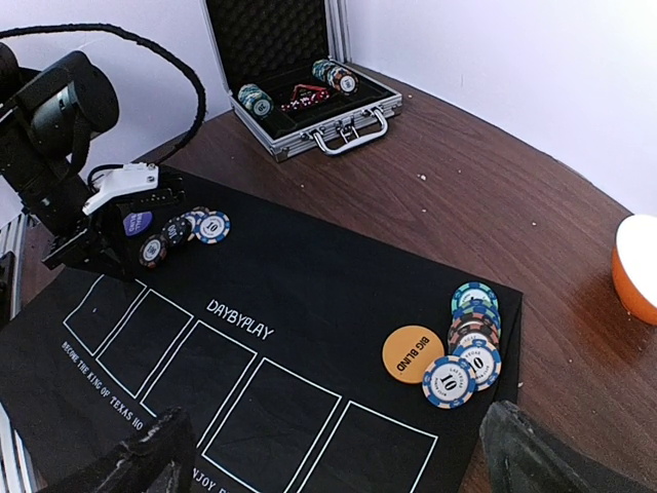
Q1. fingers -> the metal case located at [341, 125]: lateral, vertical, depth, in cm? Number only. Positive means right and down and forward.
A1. [+0.9, -5.5, +40.6]

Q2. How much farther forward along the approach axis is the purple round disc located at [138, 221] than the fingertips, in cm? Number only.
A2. 30.5

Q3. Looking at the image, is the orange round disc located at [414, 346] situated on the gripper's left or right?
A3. right

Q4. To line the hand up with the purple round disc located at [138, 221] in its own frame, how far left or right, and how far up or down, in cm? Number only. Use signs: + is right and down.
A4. [-24.6, +4.1]

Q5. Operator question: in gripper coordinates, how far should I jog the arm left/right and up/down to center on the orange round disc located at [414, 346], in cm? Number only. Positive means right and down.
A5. [+6.2, +8.9]

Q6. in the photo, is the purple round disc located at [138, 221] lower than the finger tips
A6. no

